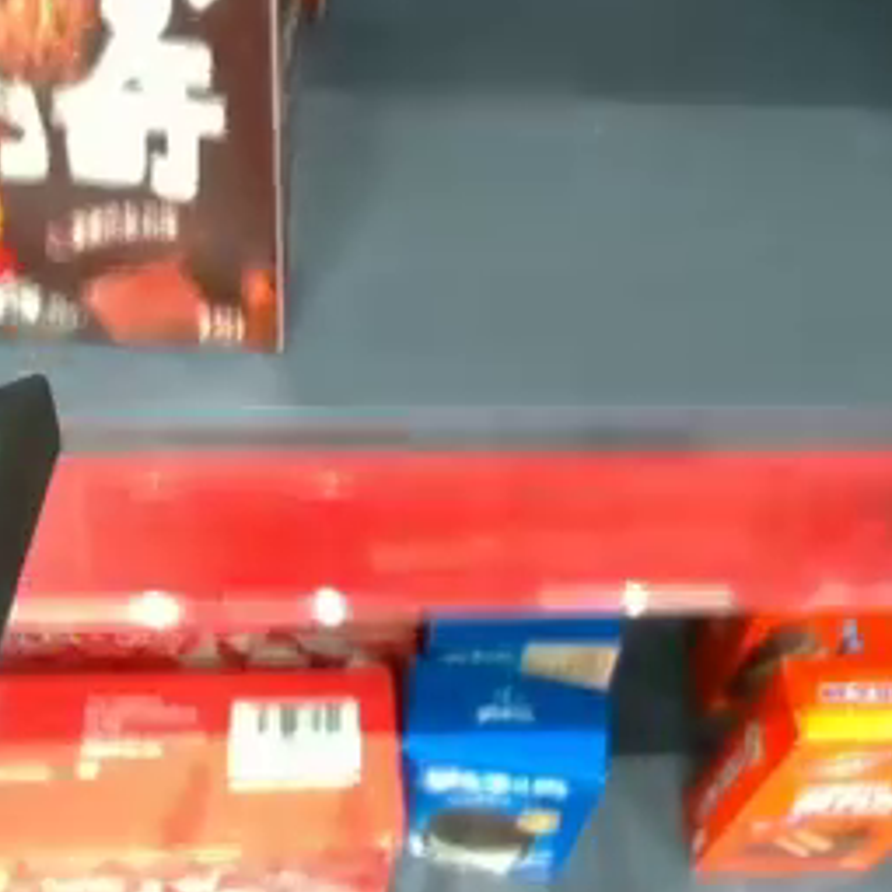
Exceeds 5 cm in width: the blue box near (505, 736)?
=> Yes.
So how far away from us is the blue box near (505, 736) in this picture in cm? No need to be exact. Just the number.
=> 54
